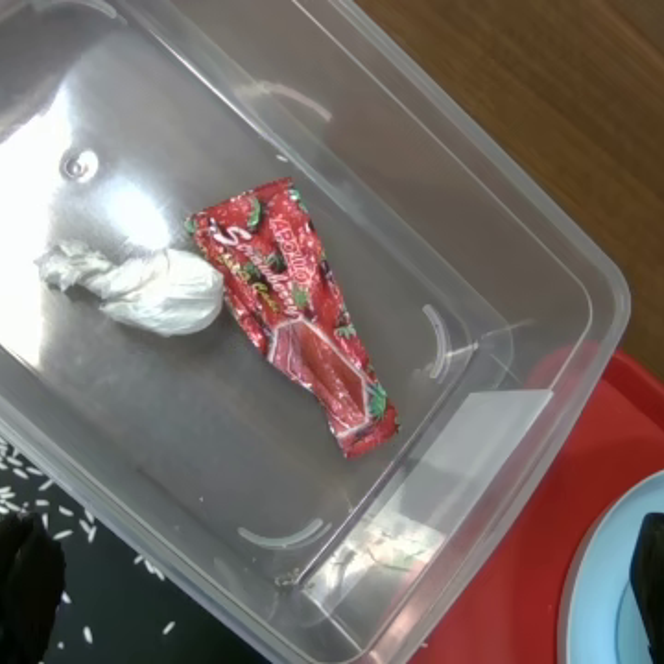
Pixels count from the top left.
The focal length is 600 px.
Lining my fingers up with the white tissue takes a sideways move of 77 millimetres to the left.
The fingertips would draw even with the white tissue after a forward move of 156 millimetres.
